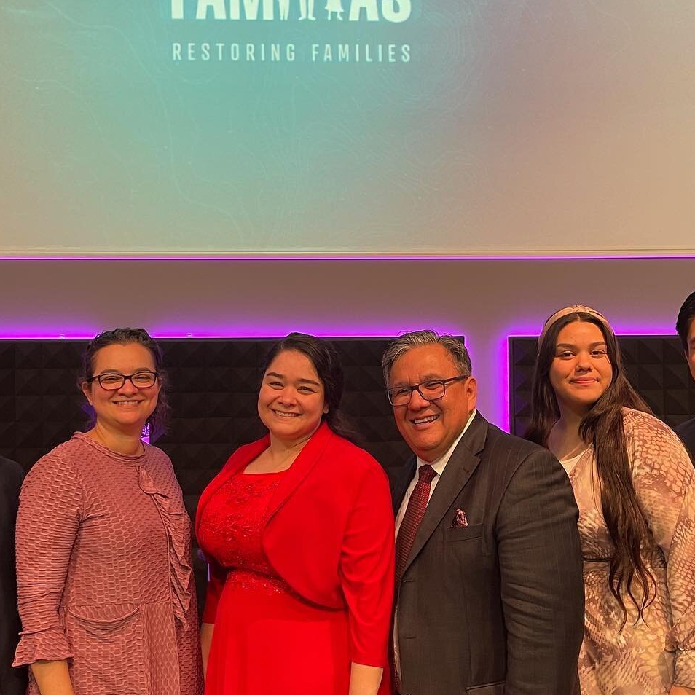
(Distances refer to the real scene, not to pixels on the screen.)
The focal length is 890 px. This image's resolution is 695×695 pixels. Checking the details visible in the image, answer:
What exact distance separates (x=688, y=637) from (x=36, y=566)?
150 cm

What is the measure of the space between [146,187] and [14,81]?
69cm

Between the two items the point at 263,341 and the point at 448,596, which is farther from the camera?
the point at 263,341

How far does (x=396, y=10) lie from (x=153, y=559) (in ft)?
8.83

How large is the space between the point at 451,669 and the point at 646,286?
250 centimetres

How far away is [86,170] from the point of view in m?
3.74

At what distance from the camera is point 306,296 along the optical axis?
391 centimetres

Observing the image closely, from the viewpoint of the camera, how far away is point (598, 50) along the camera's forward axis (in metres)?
3.91

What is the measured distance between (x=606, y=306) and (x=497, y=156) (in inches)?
32.6

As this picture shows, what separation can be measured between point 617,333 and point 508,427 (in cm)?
66

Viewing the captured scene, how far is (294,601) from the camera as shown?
6.90 feet

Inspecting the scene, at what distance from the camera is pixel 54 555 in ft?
6.75

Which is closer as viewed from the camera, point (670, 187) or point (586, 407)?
point (586, 407)

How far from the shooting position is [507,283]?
397 centimetres

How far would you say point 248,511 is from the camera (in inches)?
84.1

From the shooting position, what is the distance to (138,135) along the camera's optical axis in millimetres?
3771

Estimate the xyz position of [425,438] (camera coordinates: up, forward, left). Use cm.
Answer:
(-22, 212, -19)

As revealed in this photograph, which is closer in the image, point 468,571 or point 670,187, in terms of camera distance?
point 468,571

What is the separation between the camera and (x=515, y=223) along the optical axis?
3888 millimetres

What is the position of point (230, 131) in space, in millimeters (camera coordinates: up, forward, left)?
(916, 3814, 496)

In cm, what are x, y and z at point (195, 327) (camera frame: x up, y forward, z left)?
(9, 387, 66)
